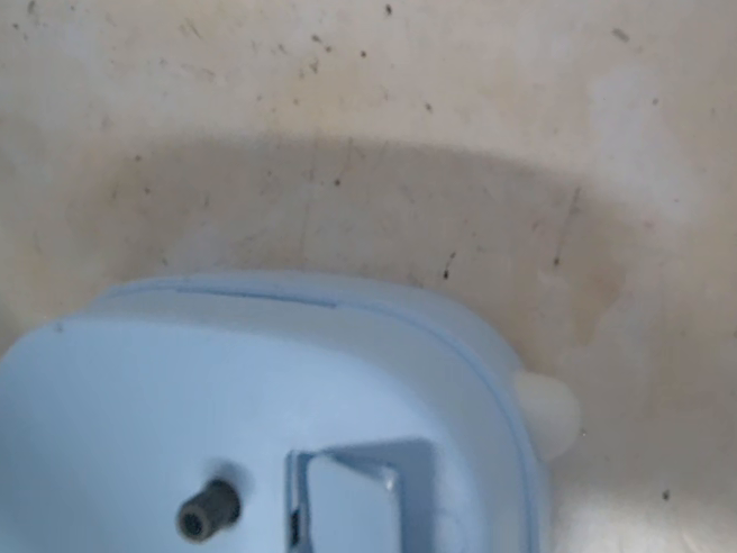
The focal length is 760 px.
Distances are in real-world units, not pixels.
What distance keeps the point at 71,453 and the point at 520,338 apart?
0.236 feet

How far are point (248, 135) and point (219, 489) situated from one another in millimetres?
64

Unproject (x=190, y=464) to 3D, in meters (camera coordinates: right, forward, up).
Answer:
(-0.024, 0.107, -0.024)

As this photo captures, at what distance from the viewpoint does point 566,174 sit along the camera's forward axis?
12.0cm

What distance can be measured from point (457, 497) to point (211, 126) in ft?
0.28

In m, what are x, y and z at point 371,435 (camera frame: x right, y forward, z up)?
(0.001, 0.095, -0.019)

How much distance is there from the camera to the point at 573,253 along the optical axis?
0.400 feet

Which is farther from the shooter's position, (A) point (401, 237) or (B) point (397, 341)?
(A) point (401, 237)

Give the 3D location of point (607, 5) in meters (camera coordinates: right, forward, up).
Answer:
(0.037, 0.114, 0.039)

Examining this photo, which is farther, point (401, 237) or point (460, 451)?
point (401, 237)

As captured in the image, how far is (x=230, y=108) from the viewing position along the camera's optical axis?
14.3 cm

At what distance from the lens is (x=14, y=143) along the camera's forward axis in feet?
0.54

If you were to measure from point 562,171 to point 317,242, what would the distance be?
1.82 inches

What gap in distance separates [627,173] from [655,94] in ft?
0.04

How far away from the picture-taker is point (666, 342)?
11.8cm

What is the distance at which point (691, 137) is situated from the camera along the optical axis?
11.2 centimetres

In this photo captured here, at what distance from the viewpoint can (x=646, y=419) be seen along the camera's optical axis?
122 mm

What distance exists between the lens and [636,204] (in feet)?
0.38

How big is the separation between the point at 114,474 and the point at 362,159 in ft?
0.20

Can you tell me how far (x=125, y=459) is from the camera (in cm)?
11.1
